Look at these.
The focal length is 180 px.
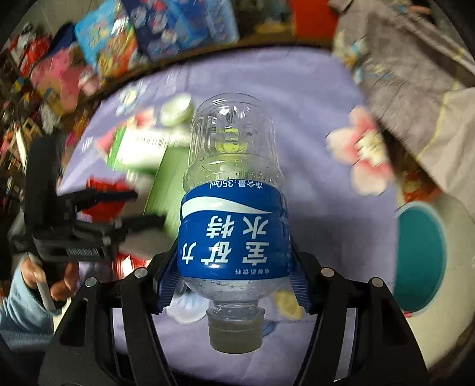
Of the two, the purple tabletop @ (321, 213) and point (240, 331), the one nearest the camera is point (240, 331).
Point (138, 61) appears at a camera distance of 26.1 inches.
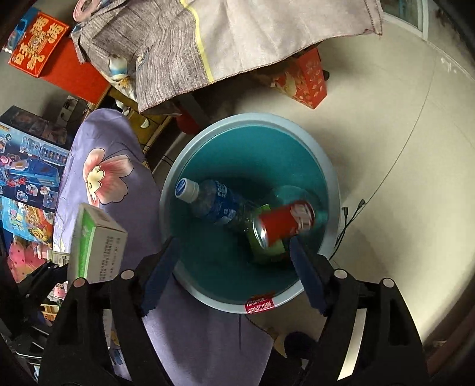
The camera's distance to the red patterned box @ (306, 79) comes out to 19.1 inches.
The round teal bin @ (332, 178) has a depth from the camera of 6.0 inches.
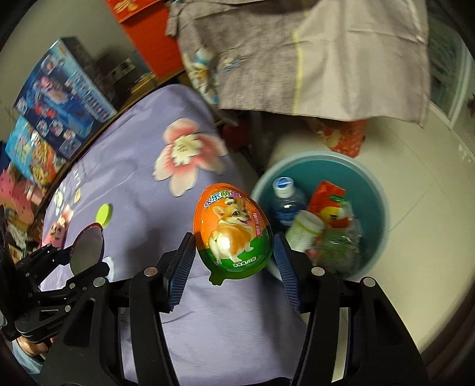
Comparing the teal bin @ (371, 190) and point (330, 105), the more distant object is point (330, 105).
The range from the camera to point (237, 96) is 17.9 inches.
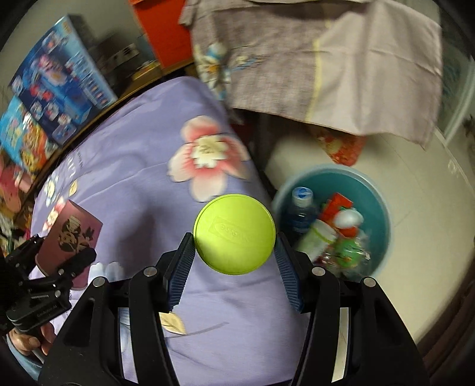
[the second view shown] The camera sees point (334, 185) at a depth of 5.9 inches.
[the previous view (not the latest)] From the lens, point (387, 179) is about 24.3 inches away.
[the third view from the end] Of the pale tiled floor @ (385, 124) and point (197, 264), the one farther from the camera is the pale tiled floor @ (385, 124).
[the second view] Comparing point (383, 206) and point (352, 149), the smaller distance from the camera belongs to point (383, 206).
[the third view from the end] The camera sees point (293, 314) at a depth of 19.9 inches.
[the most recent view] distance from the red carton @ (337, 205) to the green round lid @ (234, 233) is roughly 12.1 inches
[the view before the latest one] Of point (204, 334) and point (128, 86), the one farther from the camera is point (128, 86).
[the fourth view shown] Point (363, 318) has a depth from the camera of 1.7 inches.
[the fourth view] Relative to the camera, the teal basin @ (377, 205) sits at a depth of 10.7 inches.
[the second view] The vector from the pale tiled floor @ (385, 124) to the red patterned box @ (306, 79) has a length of 13.4 inches.
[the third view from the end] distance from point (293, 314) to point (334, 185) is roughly 22.5 inches
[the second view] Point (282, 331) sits 19.9 inches from the camera.
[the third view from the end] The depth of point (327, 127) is 23.0 inches.
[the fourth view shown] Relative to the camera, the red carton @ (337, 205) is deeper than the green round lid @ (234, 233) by 8.7 inches.
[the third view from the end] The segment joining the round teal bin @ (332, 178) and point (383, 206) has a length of 18.8 inches.
